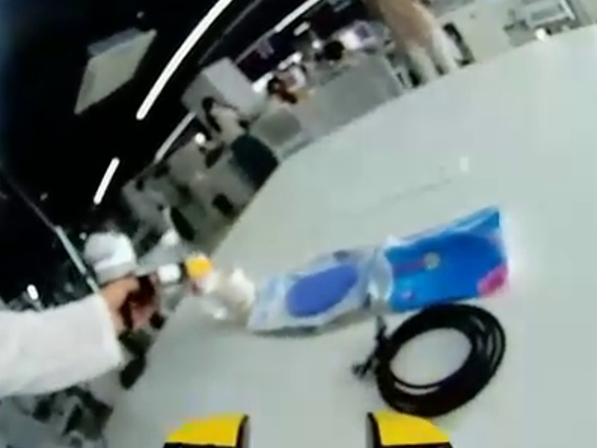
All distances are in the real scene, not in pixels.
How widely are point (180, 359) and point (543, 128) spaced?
29.03 inches

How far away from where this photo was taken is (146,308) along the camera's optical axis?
0.433 metres

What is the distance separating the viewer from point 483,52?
2.260 metres

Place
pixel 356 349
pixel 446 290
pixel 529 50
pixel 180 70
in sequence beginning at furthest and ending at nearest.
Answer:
pixel 180 70, pixel 529 50, pixel 356 349, pixel 446 290

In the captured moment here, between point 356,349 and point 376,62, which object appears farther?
point 376,62

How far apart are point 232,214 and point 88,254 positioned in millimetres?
4313

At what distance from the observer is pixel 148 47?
2.937 meters

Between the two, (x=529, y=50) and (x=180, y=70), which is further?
(x=180, y=70)

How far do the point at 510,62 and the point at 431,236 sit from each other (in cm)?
65.2

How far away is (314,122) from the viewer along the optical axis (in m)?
1.241

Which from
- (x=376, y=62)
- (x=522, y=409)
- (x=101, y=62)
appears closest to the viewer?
(x=522, y=409)

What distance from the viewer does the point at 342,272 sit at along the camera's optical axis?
404 millimetres

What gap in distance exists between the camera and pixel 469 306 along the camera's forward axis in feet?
0.780

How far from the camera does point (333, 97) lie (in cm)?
115.2

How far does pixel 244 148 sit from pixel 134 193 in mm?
2035

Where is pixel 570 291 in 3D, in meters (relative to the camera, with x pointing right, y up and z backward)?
(0.216, -0.044, -0.182)

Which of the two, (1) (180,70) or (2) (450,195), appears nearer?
(2) (450,195)

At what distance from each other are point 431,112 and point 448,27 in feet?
8.176

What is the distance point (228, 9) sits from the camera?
142.94 inches

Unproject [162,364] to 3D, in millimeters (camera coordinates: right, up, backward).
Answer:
(-295, -291, -591)

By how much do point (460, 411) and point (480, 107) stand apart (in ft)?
1.813

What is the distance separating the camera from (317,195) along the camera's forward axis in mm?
716

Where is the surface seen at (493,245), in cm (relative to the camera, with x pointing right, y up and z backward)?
(17.9, -1.4, -25.6)
